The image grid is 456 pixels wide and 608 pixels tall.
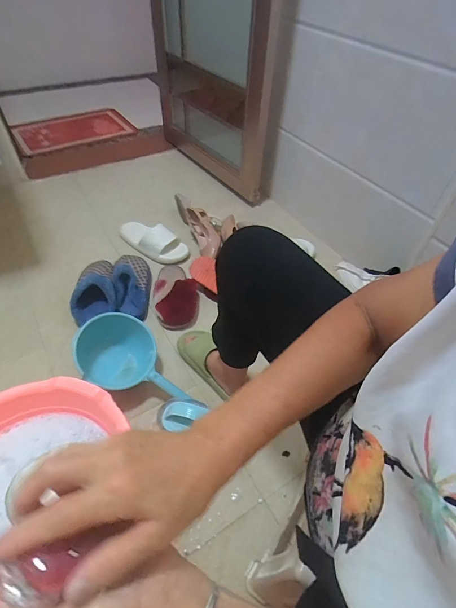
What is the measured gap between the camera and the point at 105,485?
21.2 cm

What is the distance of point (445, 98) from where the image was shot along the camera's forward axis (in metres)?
0.79

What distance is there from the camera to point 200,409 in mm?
668

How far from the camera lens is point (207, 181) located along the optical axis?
1473 millimetres

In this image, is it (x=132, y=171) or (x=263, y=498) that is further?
(x=132, y=171)

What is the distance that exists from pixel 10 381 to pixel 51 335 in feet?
0.48

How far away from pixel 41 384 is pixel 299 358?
1.815ft

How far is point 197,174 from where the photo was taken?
1529mm

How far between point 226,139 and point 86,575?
143.5 centimetres

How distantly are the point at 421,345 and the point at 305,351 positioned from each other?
112 millimetres

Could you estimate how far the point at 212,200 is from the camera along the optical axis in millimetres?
1455

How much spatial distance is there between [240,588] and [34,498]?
564mm

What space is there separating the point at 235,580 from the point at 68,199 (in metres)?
1.35

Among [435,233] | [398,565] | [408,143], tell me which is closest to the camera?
[398,565]

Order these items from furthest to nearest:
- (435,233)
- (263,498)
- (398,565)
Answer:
(435,233) → (263,498) → (398,565)

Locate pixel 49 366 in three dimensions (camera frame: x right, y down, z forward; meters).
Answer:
(-0.467, 0.164, 0.868)

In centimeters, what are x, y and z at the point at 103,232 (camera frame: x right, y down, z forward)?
(-46.9, -27.1, 124.7)

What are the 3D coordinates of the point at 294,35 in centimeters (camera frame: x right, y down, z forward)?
(21.4, -86.8, 107.0)

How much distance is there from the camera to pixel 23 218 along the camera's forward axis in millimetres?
1268

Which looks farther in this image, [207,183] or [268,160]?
[207,183]

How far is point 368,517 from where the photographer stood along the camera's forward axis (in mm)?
227

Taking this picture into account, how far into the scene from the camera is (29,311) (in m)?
0.96

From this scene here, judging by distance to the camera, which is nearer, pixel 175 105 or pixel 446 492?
pixel 446 492
